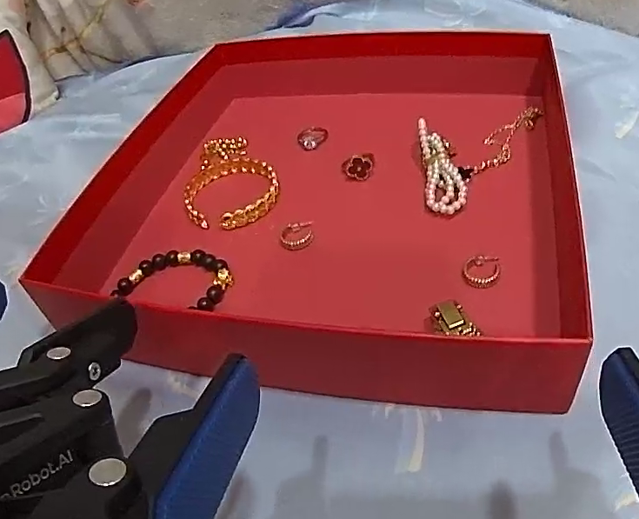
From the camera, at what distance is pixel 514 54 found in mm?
319

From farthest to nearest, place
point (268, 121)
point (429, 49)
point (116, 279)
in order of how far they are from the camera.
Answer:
point (268, 121)
point (429, 49)
point (116, 279)

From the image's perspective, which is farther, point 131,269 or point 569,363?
point 131,269

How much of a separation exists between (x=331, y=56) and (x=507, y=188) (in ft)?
0.540

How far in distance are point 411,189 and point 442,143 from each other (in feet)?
0.118

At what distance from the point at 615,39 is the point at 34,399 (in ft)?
1.323

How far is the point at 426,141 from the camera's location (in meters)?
0.296

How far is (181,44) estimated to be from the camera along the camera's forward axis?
1.698ft

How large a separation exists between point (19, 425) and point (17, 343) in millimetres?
198

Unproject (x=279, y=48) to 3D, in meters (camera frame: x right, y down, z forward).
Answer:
(-0.033, -0.150, 0.367)

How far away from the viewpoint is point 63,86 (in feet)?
1.844

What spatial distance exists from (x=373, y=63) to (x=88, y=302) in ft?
0.818

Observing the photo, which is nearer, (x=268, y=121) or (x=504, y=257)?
(x=504, y=257)

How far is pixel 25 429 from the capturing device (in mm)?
98

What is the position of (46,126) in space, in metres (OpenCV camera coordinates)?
(-0.252, -0.112, 0.433)

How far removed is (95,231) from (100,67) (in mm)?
390

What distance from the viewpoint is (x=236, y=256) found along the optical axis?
0.282m

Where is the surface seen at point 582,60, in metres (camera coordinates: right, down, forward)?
(0.181, -0.141, 0.328)

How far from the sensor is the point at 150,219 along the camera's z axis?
12.54 inches

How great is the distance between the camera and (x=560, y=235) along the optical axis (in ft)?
0.758

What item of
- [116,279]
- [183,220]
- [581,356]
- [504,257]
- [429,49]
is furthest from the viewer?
[429,49]

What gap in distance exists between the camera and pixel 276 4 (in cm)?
46.5

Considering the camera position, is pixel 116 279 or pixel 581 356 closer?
pixel 581 356
